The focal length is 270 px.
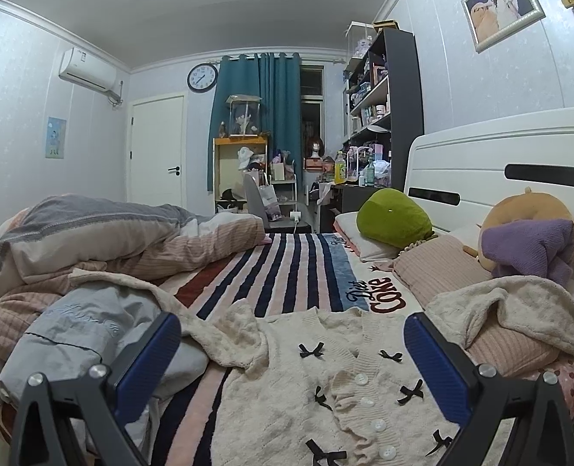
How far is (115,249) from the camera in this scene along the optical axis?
23.49 inches

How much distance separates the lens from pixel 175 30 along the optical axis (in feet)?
7.430

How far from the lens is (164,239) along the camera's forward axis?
857mm

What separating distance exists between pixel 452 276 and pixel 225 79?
3431 millimetres

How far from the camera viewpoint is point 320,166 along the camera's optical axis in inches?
129.77

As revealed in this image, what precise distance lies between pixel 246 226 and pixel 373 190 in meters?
0.964

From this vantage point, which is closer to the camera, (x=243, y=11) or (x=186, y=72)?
(x=243, y=11)

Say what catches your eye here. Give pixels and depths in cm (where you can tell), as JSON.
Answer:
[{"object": "purple knit", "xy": [531, 248]}, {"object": "grey garment", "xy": [79, 334], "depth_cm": 26.9}, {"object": "heaped duvet", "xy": [92, 235], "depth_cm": 49.3}, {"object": "white headboard", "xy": [510, 153], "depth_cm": 67.6}, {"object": "green cushion", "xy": [394, 218], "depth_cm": 99.7}, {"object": "cream knit cardigan", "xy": [338, 403], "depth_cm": 31.4}]

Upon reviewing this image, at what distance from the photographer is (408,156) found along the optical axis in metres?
1.634

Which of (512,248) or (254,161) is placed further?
(254,161)

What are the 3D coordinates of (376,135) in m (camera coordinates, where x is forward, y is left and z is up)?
(2.274, -0.843, 0.928)

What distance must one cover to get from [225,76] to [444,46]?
2.747m

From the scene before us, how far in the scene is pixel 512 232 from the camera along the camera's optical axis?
449mm

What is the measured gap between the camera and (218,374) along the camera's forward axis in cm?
40.2

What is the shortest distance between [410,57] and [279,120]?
74.62 inches

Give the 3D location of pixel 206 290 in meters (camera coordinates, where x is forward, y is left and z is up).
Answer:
(0.764, 0.246, -0.174)

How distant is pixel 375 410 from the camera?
29.9 centimetres

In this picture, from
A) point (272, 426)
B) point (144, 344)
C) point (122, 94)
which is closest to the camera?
point (144, 344)
